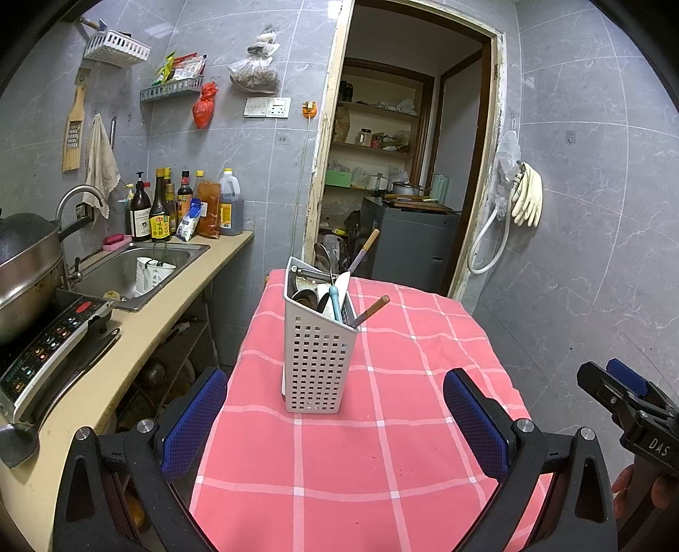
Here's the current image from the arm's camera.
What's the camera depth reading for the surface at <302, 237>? Close to 101.6 centimetres.
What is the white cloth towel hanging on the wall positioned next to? A wooden spatula
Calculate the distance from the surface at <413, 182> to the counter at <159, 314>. My estimate is 211.8 centimetres.
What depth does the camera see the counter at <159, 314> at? Depth: 42.3 centimetres.
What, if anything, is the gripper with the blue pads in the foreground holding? The gripper is not holding anything, as its jaws are open and empty.
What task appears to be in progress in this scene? The gripper appears to be approaching the utensil holder on the table, possibly to pick up or place a utensil.
